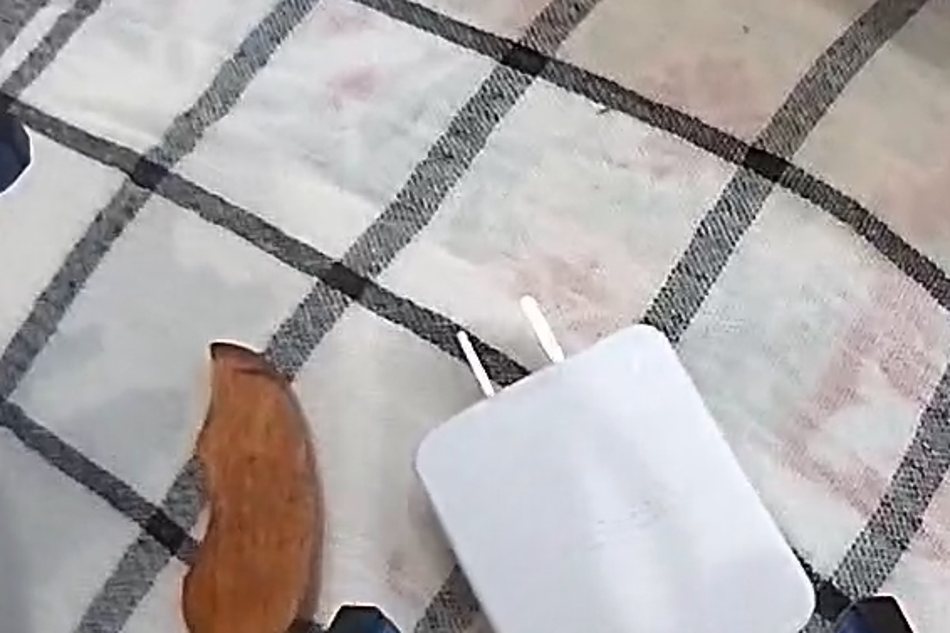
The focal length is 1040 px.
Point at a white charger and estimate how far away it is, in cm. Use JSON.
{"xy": [618, 549], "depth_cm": 15.1}
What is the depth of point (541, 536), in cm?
15.2
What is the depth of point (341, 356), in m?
0.185
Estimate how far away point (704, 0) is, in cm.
20.6
